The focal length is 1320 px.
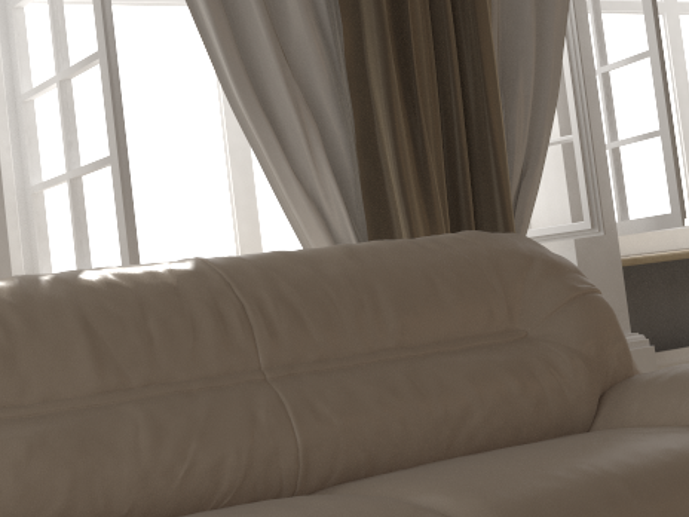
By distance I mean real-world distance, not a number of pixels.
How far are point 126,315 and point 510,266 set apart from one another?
89 centimetres

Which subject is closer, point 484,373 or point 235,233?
point 484,373

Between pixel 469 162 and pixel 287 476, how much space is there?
1.55 metres

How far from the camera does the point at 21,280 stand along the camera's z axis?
7.73ft

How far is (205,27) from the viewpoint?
3309mm

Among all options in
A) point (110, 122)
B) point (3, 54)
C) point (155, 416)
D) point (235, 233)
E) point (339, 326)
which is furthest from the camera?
point (235, 233)

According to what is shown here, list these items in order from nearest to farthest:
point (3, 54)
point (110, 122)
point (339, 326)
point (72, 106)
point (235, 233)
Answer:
1. point (339, 326)
2. point (110, 122)
3. point (72, 106)
4. point (3, 54)
5. point (235, 233)

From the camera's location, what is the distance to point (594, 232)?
166 inches

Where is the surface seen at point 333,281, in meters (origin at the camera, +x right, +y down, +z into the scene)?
(-0.02, 0.04, 2.59)

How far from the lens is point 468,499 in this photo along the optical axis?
6.55 ft

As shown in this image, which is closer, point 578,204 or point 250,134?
point 250,134

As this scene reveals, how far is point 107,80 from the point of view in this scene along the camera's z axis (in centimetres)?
330

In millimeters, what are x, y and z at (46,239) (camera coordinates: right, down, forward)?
(-872, -55, 3836)

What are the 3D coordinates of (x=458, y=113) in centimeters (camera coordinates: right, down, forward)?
(31, -40, 361)

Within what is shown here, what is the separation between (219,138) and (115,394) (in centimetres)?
212

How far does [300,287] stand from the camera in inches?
100

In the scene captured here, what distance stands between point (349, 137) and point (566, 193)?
1128 millimetres

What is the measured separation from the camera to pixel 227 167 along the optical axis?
4246 mm

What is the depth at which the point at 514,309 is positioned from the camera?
9.10 feet

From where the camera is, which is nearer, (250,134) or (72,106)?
(250,134)

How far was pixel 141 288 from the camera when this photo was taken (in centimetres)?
240

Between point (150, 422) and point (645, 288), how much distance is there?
319cm

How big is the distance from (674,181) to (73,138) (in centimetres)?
200
